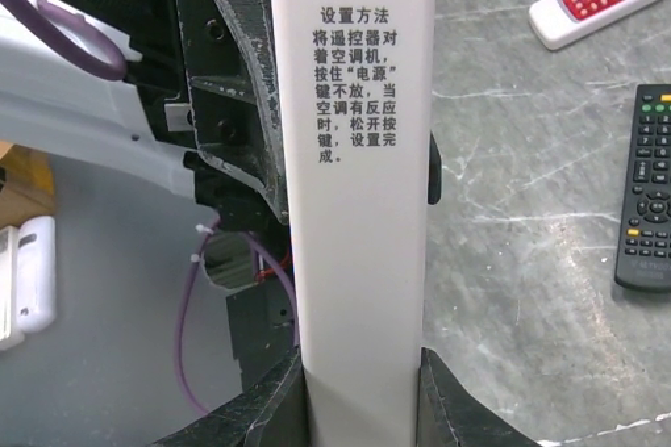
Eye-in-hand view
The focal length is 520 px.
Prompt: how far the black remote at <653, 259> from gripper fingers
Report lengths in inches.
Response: The black remote at <653, 259> is 11.9 in away.

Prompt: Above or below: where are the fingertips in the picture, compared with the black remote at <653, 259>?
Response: The fingertips appear below the black remote at <653, 259> in the picture.

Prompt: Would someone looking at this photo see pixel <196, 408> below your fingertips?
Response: Yes.

